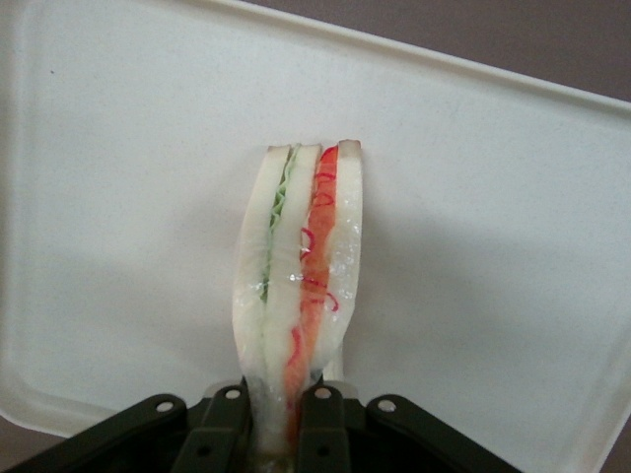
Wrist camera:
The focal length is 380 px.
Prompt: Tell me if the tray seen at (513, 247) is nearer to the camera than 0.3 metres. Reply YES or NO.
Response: YES.

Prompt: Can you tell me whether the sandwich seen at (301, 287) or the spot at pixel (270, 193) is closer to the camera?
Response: Of the sandwich seen at (301, 287) and the spot at pixel (270, 193), nearest the camera position is the sandwich seen at (301, 287).

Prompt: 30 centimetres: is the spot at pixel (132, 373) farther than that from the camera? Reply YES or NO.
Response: NO.

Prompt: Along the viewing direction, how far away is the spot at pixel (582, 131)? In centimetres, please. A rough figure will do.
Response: Seen from the camera, the spot at pixel (582, 131) lies at a depth of 19 centimetres.

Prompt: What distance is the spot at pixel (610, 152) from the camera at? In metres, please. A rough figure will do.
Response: The spot at pixel (610, 152) is at a depth of 0.19 metres.

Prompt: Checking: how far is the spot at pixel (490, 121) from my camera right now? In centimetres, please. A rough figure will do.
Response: Measured from the camera, the spot at pixel (490, 121) is 19 centimetres away.

